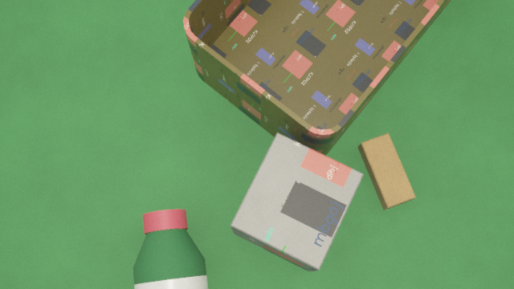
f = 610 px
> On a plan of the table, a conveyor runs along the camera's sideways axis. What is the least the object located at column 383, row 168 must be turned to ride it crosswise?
around 20°
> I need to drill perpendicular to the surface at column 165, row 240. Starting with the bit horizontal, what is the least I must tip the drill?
around 63°
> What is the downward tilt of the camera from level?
around 77°
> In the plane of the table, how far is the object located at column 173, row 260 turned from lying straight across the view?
around 83°
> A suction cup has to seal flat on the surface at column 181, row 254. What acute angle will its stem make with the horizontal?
around 50°
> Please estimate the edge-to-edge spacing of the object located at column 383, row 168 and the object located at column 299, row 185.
around 19 mm
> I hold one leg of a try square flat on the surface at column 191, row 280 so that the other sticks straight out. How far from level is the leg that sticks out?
around 49°
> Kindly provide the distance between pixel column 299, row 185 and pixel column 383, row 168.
around 86 mm
